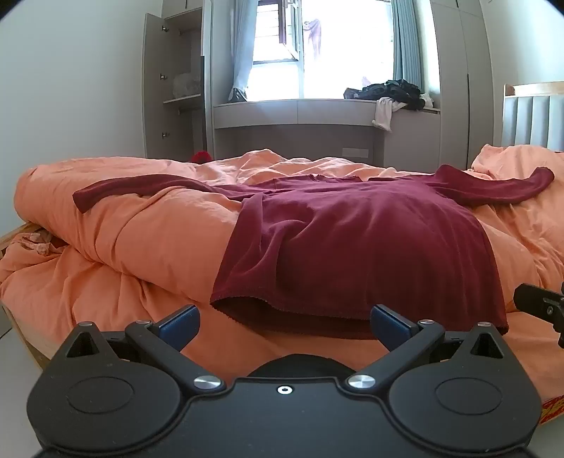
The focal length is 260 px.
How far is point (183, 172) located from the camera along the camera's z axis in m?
0.931

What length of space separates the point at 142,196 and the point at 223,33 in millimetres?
2346

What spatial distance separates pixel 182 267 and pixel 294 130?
7.762 feet

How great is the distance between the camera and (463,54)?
4.538ft

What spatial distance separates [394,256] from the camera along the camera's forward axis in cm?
30.7

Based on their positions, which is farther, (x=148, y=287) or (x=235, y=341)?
(x=148, y=287)

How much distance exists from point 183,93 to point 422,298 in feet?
8.314

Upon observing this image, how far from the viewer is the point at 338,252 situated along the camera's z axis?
31.4cm

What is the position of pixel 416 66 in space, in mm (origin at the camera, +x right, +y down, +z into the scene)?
(1229, -1688, 1863)

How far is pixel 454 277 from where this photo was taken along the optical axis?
29.8 centimetres

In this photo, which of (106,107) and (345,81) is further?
(345,81)

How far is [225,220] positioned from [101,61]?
76.41 inches

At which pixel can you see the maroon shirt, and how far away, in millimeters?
(353,240), 324 millimeters

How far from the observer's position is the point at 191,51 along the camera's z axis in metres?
2.122

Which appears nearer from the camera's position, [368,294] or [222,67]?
[368,294]

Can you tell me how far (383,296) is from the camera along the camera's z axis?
0.983ft

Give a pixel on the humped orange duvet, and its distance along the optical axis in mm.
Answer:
[141,240], 376 mm

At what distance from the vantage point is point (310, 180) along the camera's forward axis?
69.2 cm

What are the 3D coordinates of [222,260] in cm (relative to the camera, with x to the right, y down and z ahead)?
(-8.0, 2.1, 31.7)
